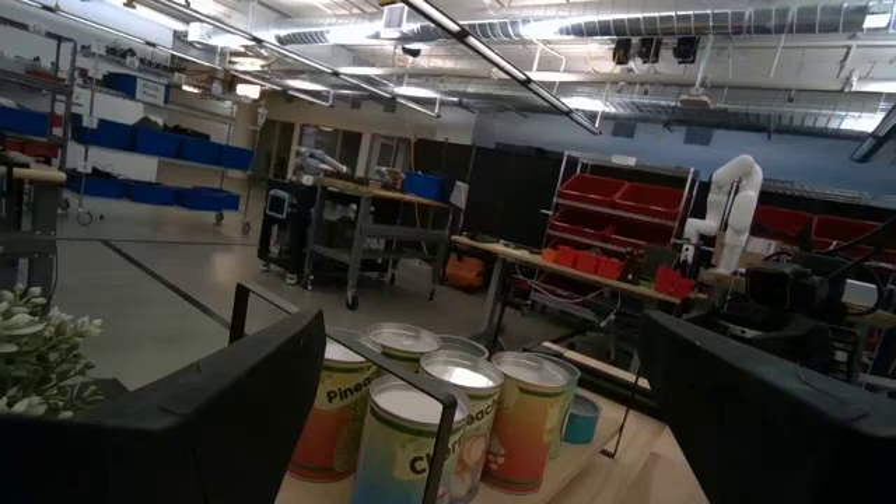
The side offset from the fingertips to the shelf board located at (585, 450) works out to 13.5 centimeters right.
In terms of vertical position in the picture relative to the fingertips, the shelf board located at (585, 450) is further down.
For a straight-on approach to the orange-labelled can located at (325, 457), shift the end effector 10.5 centimeters left and 20.3 centimeters down.
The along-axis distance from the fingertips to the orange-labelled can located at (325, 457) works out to 17.1 centimeters.
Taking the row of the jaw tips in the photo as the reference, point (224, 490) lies below it.
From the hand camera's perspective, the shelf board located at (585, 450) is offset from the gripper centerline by 30.9 centimeters down.
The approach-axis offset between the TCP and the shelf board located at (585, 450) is 29.2 centimeters.
